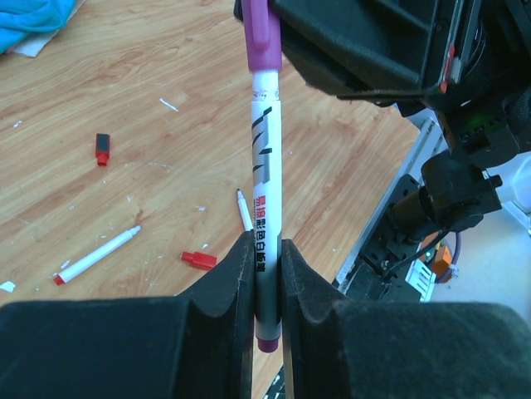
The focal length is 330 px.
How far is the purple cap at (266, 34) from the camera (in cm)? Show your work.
Actual size ~ 1.0 cm
Edges: (245, 36), (279, 33)
Apparent size = sqrt((279 - 245)**2 + (36 - 33)**2) = 34 px
Depth = focal length * actual size / apparent size = 330 * 1.0 / 34 = 9.7 cm
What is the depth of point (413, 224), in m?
0.43
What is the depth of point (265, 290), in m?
0.12
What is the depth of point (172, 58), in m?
0.44
